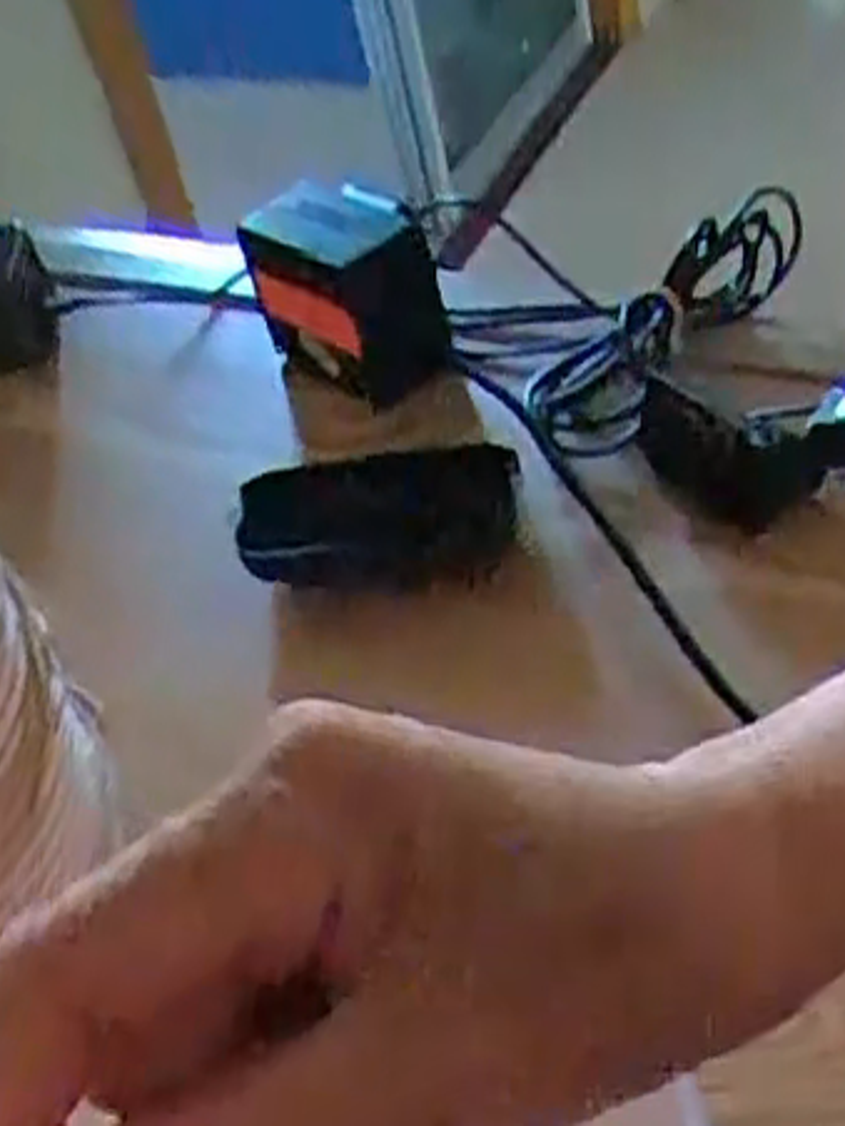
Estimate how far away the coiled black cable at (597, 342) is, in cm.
69.5
